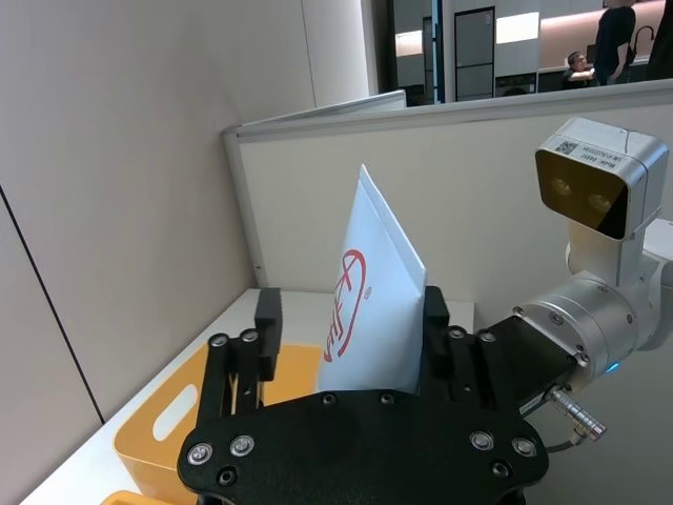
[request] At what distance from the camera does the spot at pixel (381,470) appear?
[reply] Approximately 108 millimetres.
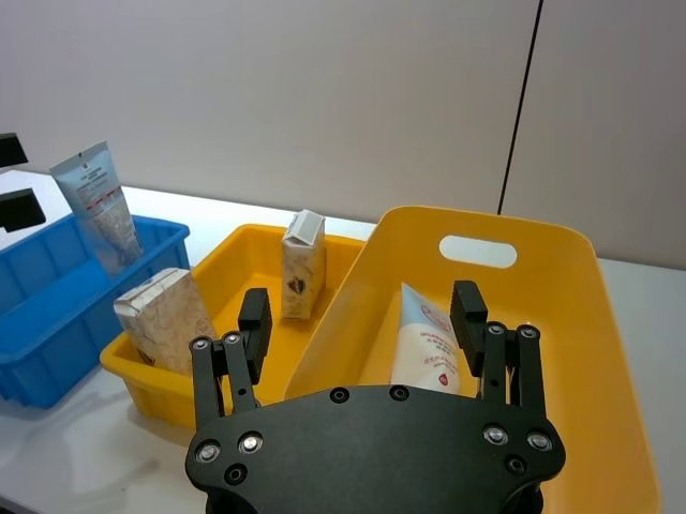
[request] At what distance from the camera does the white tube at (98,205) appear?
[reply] Approximately 422 millimetres.
